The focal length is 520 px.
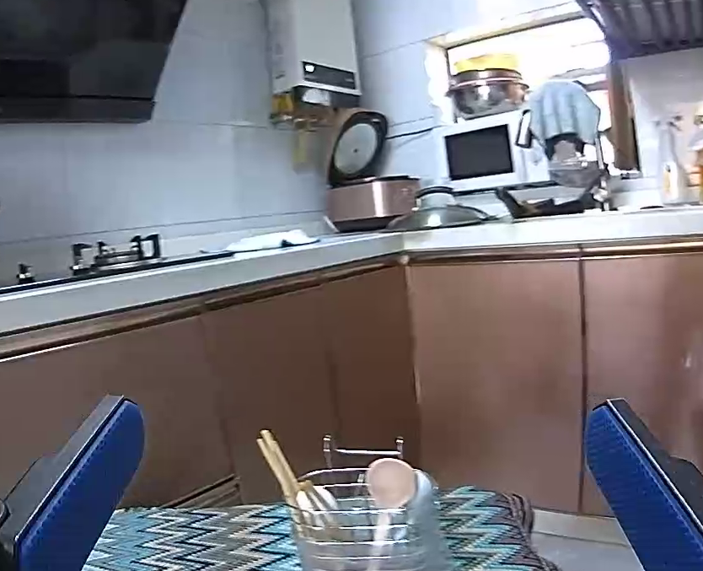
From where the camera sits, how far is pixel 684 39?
1138 millimetres

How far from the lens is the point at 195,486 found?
819mm

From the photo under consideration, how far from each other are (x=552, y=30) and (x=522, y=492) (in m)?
1.474

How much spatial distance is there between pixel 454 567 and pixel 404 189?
133.2cm

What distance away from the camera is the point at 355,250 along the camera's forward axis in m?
1.146

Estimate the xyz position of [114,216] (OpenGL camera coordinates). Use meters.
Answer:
(-0.634, 0.176, -1.276)

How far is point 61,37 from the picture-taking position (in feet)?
3.041

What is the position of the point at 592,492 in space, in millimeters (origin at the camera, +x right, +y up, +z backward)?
(568, -505, -1076)

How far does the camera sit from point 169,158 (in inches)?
55.19

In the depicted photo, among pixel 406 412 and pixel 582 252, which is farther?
pixel 406 412

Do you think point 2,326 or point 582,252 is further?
point 582,252

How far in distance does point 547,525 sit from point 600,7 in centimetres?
125.7

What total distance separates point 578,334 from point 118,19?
1270mm

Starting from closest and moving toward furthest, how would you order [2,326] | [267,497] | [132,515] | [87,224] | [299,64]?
[2,326] → [132,515] → [267,497] → [87,224] → [299,64]

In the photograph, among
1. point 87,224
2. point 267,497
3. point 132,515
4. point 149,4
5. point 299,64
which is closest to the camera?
point 132,515

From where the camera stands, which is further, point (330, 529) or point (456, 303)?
point (456, 303)

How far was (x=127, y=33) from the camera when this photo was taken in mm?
1057

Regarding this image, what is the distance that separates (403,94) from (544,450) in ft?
4.445

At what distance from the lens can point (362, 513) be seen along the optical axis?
0.471 m

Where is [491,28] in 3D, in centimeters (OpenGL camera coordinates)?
(49.2, 90.2, -162.4)

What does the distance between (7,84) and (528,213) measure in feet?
4.131

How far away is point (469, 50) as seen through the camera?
5.753 feet

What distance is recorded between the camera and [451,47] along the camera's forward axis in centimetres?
178.9
